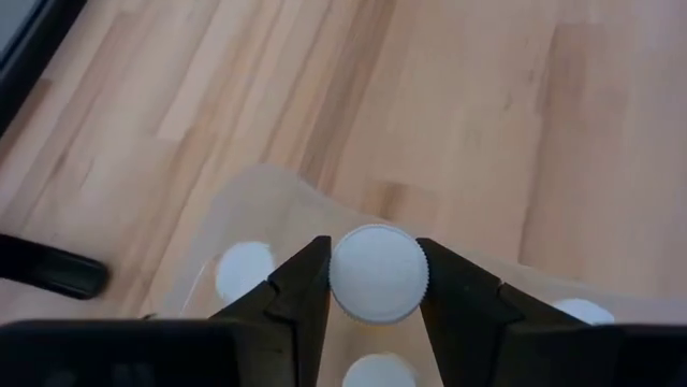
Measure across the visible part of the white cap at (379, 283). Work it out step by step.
Physical size ≈ 2.6 cm
Edges: (379, 225), (379, 324)
Size in the image = 324 - 225 = 99 px
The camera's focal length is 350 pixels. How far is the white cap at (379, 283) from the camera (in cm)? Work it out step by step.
Distance from the camera = focal length * physical size / size in the image = 350 * 2.6 / 99 = 9.2 cm
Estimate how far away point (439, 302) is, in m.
0.084
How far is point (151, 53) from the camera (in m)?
0.263
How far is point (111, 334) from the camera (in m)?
0.035
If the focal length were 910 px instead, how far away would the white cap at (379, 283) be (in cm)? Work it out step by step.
Distance from the camera = focal length * physical size / size in the image = 910 * 2.6 / 99 = 23.9 cm
